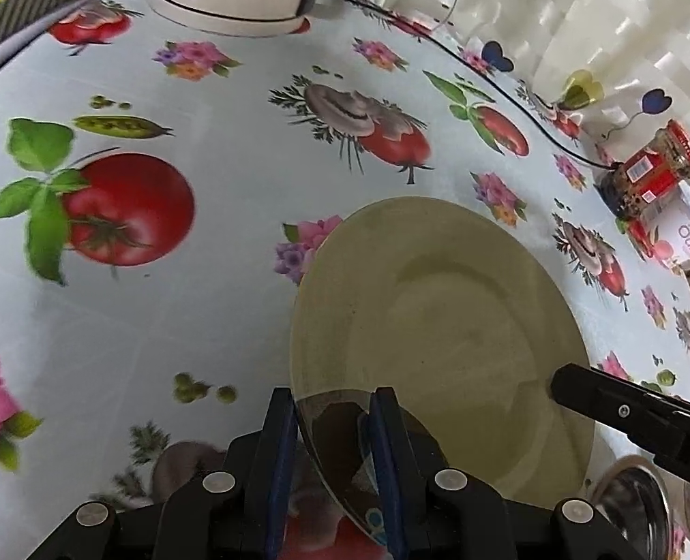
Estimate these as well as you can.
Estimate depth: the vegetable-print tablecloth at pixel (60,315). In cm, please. 14.2 cm from the camera.
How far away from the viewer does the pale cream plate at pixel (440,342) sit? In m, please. I'd estimate 0.162 m.
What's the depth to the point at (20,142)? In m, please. 0.164 m, roughly.
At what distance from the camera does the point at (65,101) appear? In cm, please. 18.7 cm from the camera.
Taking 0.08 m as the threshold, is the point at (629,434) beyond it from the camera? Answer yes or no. yes
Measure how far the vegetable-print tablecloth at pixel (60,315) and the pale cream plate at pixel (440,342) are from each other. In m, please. The distance is about 0.155 m.
